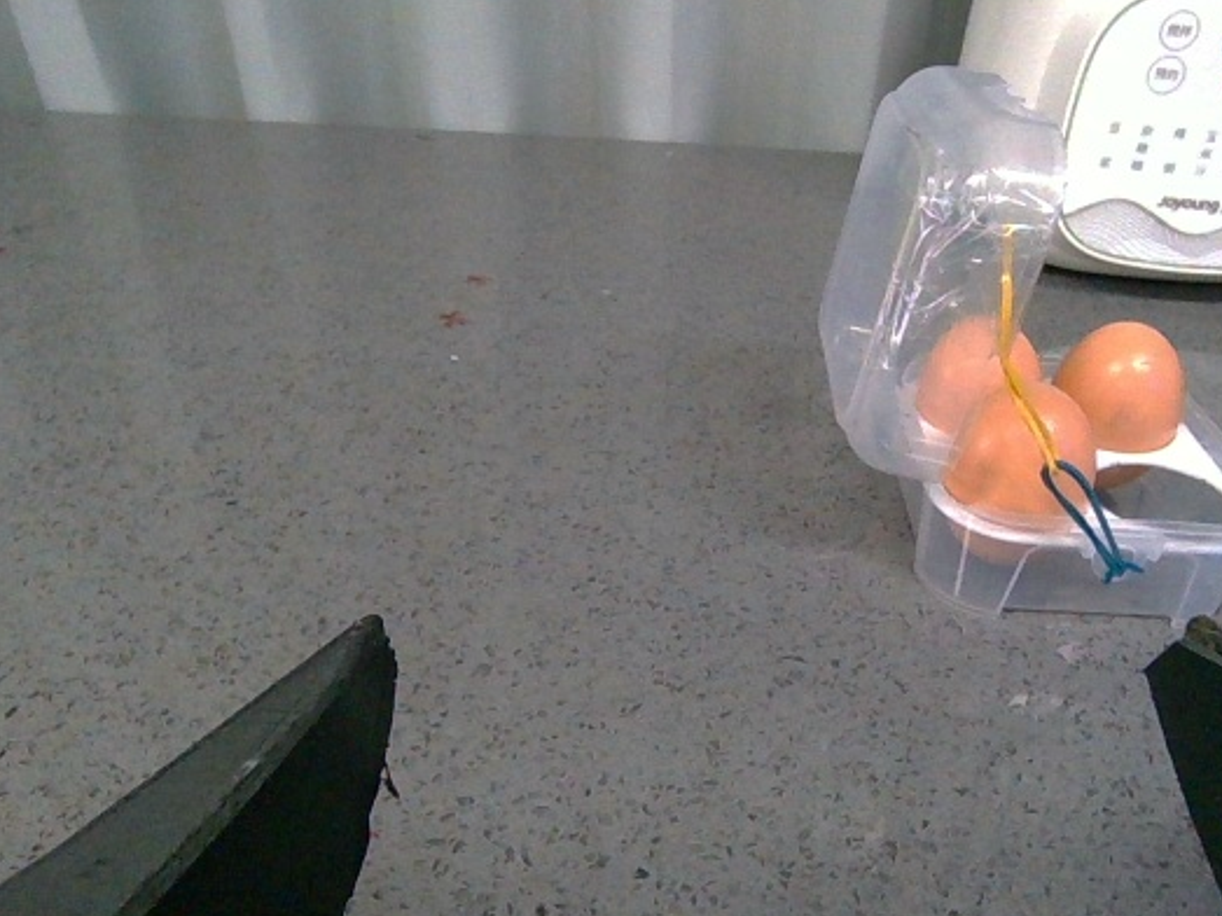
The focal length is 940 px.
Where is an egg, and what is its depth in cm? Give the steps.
Pixel: (1125, 372)
Endpoints: (1092, 332), (1169, 443)
Apparent span = sqrt((1169 - 1092)^2 + (443 - 332)^2) = 135 px
Actual span ≈ 4.4 cm
Distance from the camera = focal length * actual span / apparent span = 940 * 4.4 / 135 = 30.6 cm
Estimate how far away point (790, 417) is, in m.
0.369
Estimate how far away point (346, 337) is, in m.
0.412
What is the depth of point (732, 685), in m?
0.244
